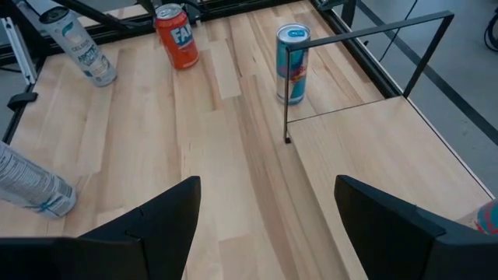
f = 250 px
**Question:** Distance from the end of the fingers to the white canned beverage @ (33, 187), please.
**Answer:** 37.3 cm

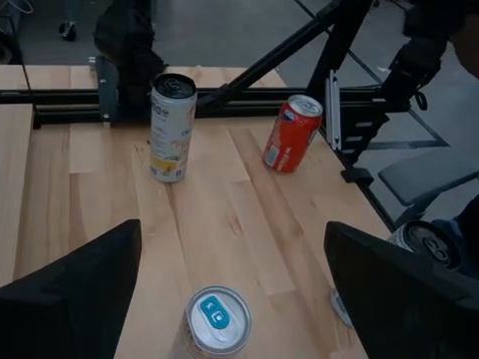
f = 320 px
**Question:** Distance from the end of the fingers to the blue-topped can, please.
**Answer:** 15.8 cm

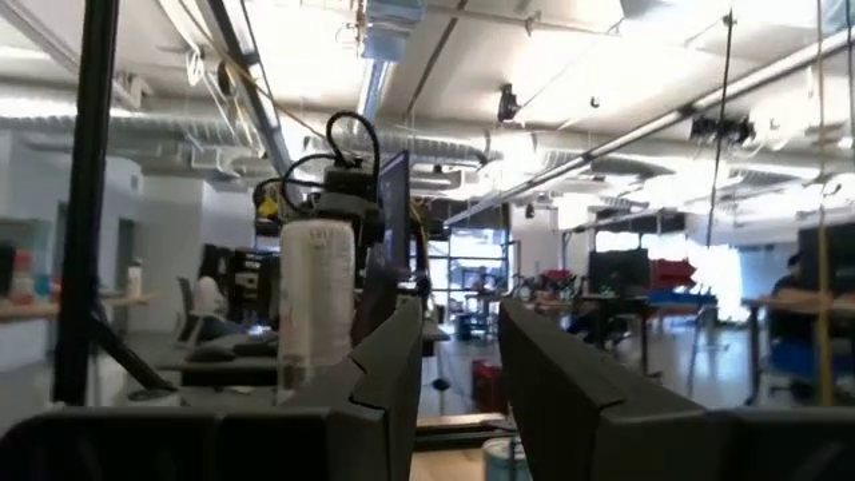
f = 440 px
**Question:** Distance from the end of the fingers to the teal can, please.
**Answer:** 38.2 cm

